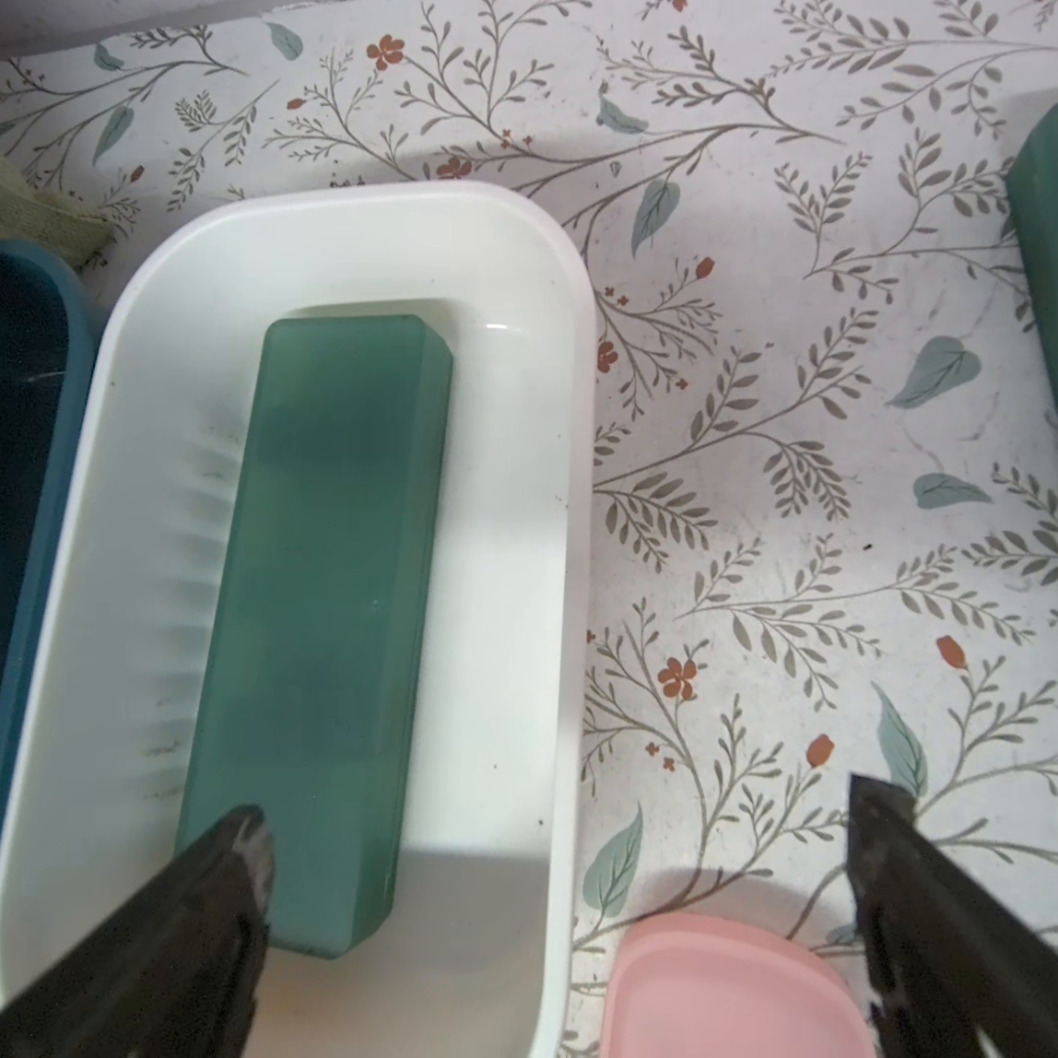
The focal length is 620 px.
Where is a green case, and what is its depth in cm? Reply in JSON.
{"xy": [312, 672], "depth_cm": 20.8}
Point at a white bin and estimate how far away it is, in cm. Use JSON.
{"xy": [453, 253], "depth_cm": 21.1}
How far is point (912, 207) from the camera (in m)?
0.229
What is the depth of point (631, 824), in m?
0.203
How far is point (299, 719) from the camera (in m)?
0.206
